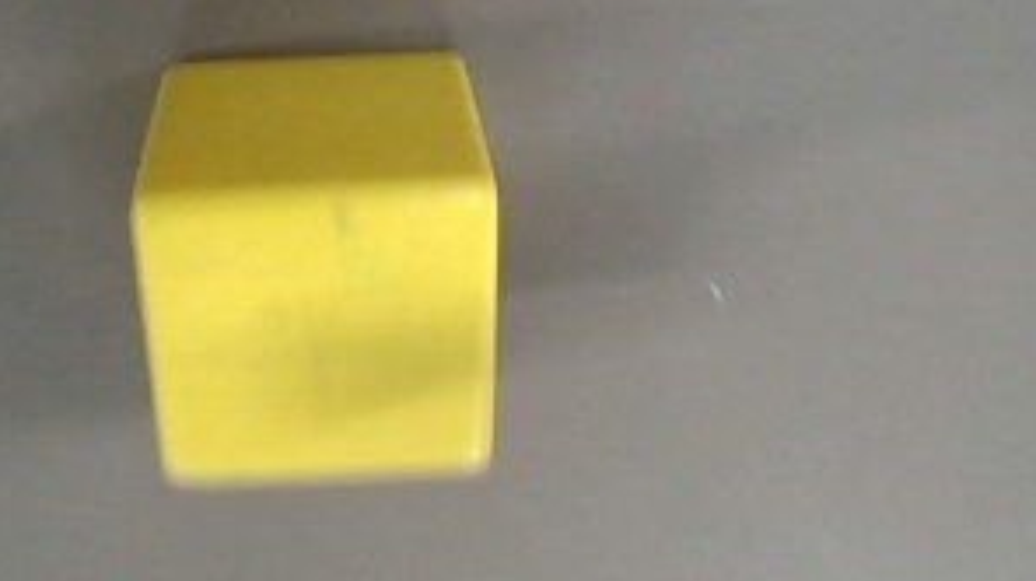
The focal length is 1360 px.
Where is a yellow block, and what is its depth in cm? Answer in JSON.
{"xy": [316, 194], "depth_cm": 19.0}
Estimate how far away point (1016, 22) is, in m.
0.23
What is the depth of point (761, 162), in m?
0.24
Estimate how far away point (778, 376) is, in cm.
26.4
